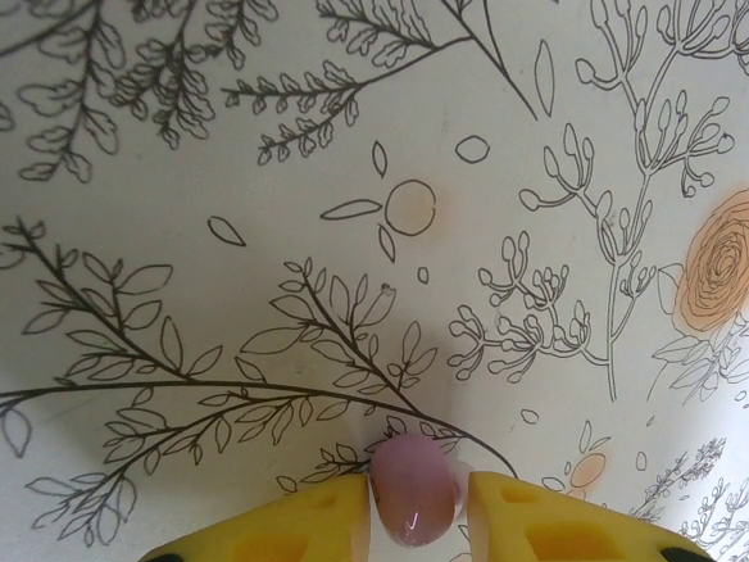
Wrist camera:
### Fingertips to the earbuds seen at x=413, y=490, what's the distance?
7 millimeters

